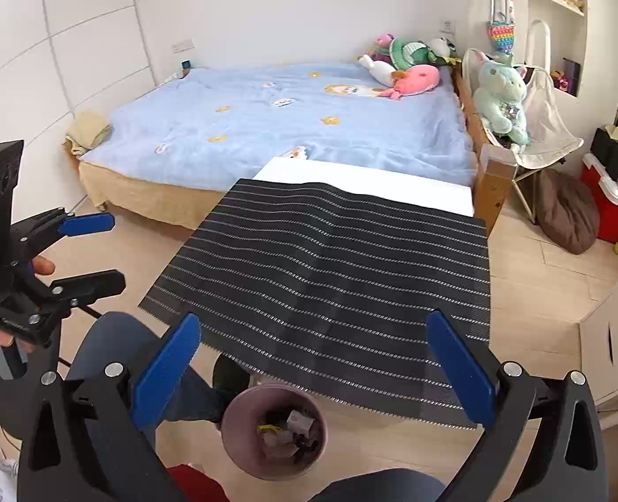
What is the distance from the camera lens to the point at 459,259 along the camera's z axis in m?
0.315

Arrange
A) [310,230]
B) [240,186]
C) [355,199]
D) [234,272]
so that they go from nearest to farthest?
[234,272] → [310,230] → [355,199] → [240,186]

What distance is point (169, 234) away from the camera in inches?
44.96

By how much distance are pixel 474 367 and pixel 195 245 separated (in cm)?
39.6

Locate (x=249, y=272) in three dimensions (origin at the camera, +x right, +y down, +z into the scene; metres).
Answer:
(-0.074, 0.027, 0.337)

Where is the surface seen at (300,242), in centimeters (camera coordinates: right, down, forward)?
(-1.1, -1.1, 35.9)

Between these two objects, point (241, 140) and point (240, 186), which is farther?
point (241, 140)

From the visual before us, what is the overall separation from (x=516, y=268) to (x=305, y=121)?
95.1cm

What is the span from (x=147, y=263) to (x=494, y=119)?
1.563 meters

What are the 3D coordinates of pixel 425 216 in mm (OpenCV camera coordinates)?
(171, -50, 374)

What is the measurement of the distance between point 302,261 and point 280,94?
103.4 centimetres

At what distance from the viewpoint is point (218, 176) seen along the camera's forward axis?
690 mm

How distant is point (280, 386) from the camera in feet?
1.632

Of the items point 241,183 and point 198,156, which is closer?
point 241,183

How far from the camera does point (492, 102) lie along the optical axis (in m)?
0.789

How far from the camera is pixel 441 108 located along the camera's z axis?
2.440ft

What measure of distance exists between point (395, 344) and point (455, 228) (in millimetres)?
199

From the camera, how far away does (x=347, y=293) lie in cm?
30.7

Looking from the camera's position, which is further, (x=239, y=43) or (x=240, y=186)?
(x=239, y=43)

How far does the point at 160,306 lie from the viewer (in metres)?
0.322

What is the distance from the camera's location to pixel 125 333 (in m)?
0.287

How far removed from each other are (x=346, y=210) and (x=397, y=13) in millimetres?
1367

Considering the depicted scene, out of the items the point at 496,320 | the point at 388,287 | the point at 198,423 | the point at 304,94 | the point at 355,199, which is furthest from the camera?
the point at 304,94
